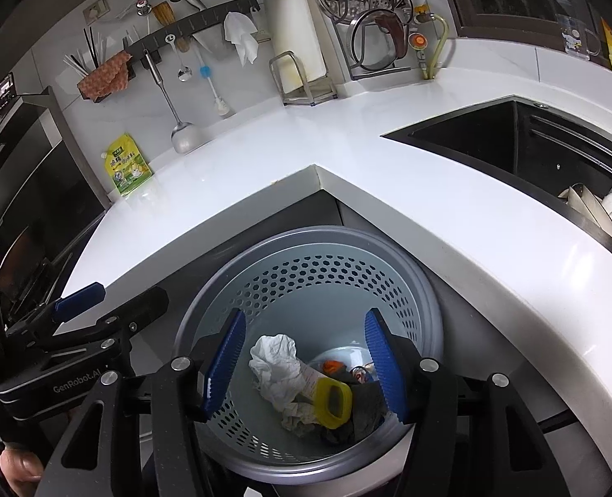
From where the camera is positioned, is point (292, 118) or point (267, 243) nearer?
point (267, 243)

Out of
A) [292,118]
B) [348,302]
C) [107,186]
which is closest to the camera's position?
[348,302]

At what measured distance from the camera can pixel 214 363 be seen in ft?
0.252

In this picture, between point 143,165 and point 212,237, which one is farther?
point 143,165

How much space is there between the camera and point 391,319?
293mm

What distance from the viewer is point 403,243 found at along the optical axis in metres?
0.196

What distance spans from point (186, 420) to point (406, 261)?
212 mm

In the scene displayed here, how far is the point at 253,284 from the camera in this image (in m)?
0.330

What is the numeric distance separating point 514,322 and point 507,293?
20mm

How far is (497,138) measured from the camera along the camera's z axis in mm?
351

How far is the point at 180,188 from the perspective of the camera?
16.16 inches

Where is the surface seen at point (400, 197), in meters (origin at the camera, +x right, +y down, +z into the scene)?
(0.074, -0.041, 0.188)

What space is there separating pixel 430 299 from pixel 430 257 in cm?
4.1

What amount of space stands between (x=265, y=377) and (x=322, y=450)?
0.140m

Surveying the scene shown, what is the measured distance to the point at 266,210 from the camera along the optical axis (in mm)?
293

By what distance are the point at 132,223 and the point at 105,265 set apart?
11.5 cm

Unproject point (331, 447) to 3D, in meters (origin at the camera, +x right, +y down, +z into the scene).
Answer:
(0.037, 0.284, 0.283)

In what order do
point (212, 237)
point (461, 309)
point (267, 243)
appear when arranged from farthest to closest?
point (267, 243) → point (212, 237) → point (461, 309)

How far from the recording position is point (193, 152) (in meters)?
0.671

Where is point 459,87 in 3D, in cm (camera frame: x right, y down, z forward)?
(37.4, -39.6, 44.5)

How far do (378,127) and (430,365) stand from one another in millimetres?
339

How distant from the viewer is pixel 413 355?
81 mm

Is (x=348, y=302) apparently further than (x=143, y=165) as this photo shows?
No
